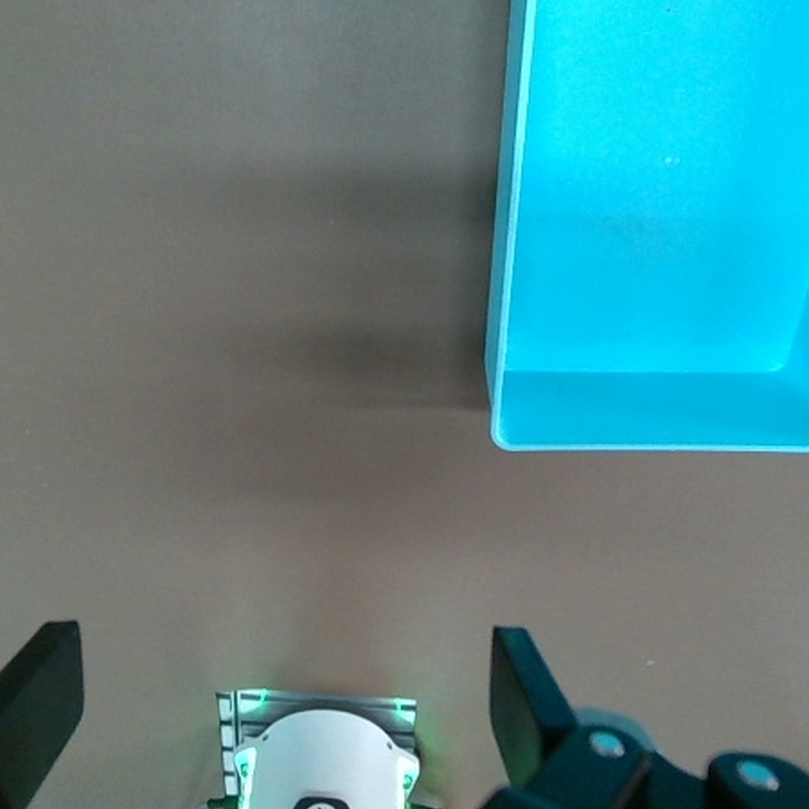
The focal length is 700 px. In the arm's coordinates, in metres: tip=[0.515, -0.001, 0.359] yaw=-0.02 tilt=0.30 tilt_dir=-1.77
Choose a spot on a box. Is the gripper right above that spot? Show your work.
Box: at (676, 191)
Spot straight below the gripper: (345, 272)
Gap right in the image: about 0.219 m
Gap up in the image: about 0.055 m
Image right, in the arm's axes = (cos(yaw), sin(yaw)) = (cos(-0.02), sin(-0.02)) = (1.000, -0.020)
Image up, in the arm's axes = (-sin(yaw), cos(yaw)) = (0.020, 1.000)
Move = gap right * image right + gap up * image up = 0.219 * (1.000, -0.020) + 0.055 * (0.020, 1.000) = (0.220, 0.051) m
Goal = tip + move = (0.515, -0.001) + (0.220, 0.051) = (0.735, 0.050) m
Distance to move = sqrt(0.220^2 + 0.051^2) = 0.226 m
Lined up (within 0.02 m)? 0.226 >= 0.02, so no
